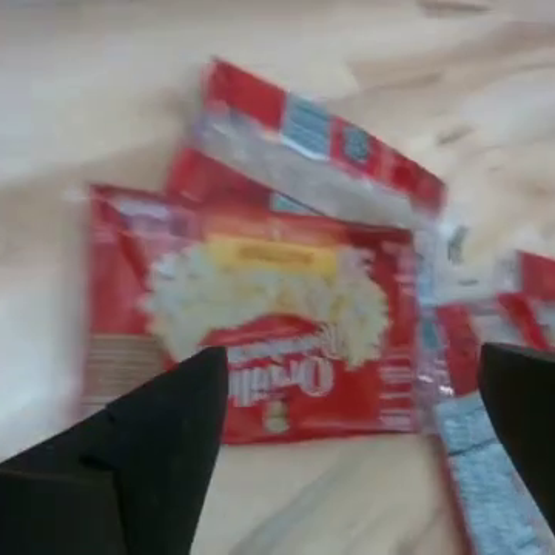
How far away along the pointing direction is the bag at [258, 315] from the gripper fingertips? about 11.6 centimeters
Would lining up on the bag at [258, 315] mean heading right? nope
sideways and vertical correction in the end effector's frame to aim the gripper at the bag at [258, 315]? left by 3.3 centimeters / down by 3.8 centimeters
